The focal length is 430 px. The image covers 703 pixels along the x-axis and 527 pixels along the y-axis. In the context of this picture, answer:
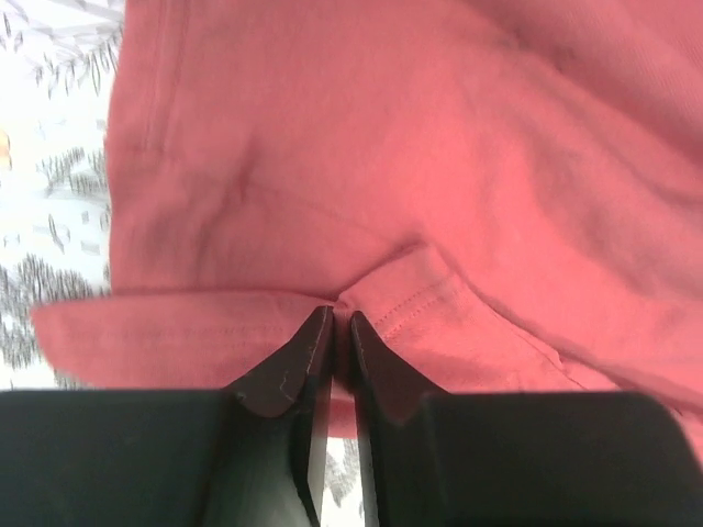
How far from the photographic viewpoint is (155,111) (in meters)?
0.136

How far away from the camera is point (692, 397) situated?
17.7 cm

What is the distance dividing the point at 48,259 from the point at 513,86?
0.174 meters

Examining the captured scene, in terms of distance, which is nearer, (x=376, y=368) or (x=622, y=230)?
(x=376, y=368)

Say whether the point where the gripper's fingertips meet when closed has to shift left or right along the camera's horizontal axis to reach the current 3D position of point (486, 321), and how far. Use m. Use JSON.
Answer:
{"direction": "right", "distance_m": 0.055}

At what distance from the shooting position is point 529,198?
0.145 m

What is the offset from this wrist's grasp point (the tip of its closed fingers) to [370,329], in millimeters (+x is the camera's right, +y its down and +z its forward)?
(9, 0, -28)

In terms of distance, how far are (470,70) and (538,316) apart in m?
0.092

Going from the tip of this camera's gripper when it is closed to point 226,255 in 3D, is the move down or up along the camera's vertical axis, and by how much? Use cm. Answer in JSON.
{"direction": "up", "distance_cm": 2.2}

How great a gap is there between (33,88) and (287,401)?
135 mm

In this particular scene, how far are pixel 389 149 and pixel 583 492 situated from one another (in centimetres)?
12.3

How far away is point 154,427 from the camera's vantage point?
0.032 meters

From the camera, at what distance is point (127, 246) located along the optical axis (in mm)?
155

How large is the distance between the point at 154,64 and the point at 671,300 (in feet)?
0.646

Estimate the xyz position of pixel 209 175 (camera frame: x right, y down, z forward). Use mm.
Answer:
(-44, -31, 142)

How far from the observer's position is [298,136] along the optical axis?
13.8cm

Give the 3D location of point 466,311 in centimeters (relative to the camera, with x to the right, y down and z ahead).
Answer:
(4.6, 1.6, 15.9)

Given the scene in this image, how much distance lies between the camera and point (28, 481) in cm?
2.9

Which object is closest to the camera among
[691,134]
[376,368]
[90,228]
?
[376,368]

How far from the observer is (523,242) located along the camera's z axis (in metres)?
0.152

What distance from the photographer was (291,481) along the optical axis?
6.4 centimetres

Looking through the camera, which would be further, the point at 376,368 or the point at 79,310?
the point at 79,310

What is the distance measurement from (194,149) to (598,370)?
0.568 feet

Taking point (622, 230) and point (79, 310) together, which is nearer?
point (622, 230)

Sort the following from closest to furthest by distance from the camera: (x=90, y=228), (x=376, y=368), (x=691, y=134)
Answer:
1. (x=376, y=368)
2. (x=691, y=134)
3. (x=90, y=228)

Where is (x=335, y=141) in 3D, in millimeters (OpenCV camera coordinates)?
(-2, -41, 138)

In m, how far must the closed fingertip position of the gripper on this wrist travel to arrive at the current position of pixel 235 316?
0.041
